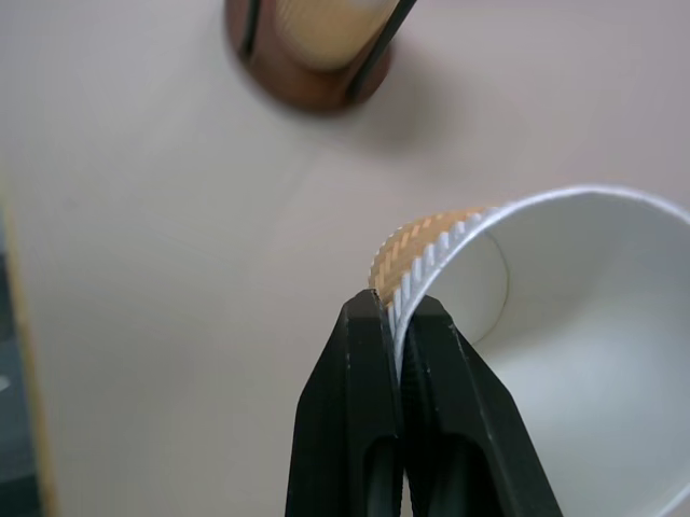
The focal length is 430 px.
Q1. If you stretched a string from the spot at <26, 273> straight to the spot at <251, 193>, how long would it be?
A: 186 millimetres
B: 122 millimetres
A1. B

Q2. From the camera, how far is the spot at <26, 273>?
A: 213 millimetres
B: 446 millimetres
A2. A

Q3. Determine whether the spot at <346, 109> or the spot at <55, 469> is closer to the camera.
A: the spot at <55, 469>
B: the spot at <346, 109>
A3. A

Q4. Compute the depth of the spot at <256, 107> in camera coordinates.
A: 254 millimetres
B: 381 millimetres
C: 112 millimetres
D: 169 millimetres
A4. A

